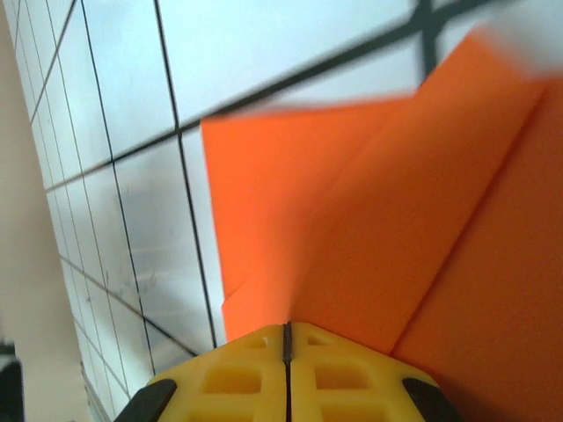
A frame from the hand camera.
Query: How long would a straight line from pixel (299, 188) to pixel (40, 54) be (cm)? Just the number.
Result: 38.3
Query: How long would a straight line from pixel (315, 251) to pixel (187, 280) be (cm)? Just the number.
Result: 8.8
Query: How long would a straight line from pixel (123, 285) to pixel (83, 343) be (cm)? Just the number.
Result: 36.3
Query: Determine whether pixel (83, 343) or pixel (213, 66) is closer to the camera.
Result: pixel (213, 66)
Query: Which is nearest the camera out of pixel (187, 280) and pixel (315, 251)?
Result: pixel (315, 251)
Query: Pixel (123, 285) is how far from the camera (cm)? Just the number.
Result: 24.9
